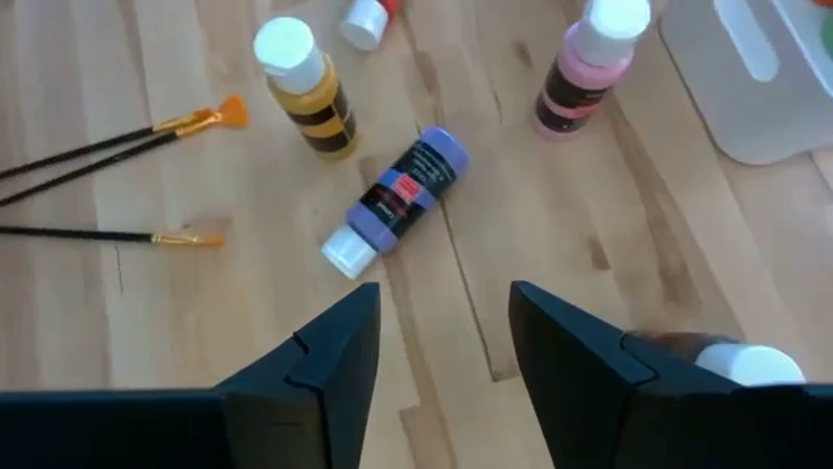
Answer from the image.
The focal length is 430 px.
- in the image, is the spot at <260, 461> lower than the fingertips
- Yes.
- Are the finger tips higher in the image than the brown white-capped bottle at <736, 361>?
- Yes.
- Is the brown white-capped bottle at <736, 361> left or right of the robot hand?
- Right.
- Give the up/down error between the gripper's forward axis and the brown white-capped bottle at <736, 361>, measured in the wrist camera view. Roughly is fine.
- Looks like 0.04 m down.
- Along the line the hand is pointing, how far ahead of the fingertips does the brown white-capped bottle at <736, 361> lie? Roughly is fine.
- 0.03 m forward.
